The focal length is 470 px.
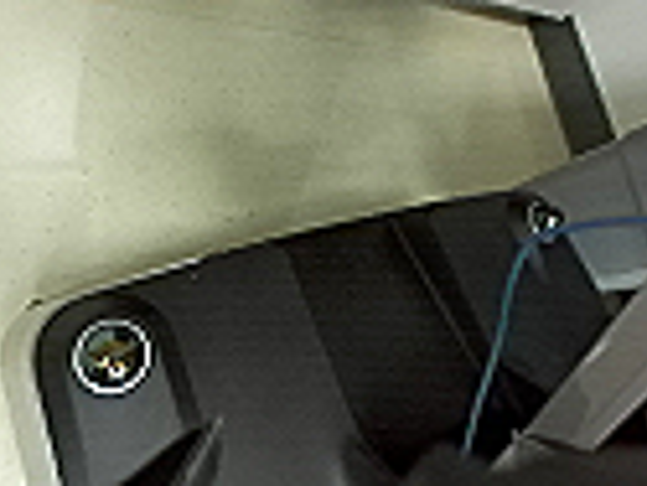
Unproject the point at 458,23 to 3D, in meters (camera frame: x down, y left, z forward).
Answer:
(-0.539, -0.327, 1.179)

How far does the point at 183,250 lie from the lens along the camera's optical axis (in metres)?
0.671

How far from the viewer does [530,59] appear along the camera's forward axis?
1309mm

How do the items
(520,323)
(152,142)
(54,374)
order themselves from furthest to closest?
(152,142), (520,323), (54,374)

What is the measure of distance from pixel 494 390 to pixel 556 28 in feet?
3.786

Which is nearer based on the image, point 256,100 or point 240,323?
point 240,323

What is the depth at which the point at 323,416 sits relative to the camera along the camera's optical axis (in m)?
0.389

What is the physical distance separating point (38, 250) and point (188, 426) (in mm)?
376

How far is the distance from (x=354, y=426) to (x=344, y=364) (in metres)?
0.064

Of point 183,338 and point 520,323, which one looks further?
point 520,323

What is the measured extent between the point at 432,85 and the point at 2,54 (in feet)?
2.695

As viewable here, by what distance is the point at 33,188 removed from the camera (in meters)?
0.593

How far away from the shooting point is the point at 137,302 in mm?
348

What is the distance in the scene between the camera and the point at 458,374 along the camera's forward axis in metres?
0.503

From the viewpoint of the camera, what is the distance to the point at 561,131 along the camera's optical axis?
50.78 inches

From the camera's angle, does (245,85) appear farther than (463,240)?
Yes

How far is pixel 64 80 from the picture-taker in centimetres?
65.3

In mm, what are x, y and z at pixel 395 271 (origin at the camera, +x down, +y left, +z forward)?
(32, -80, 533)

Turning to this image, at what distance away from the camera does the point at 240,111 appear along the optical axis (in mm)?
788

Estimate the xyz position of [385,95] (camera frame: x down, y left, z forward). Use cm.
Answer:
(-30.5, -12.6, 98.2)

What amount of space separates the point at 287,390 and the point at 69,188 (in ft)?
1.433

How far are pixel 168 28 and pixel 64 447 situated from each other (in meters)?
0.678

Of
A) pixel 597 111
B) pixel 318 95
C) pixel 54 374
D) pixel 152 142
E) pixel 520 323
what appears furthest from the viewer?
pixel 597 111
